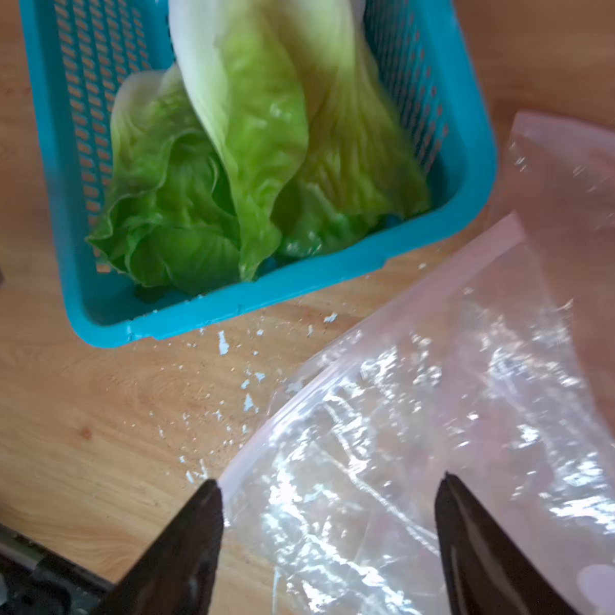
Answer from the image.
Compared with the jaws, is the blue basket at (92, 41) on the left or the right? Left
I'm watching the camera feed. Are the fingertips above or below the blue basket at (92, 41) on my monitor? Below
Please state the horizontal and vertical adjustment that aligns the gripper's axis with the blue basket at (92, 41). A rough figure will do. 20 cm left, 14 cm up
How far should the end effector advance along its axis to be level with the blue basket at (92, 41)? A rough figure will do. 28 cm
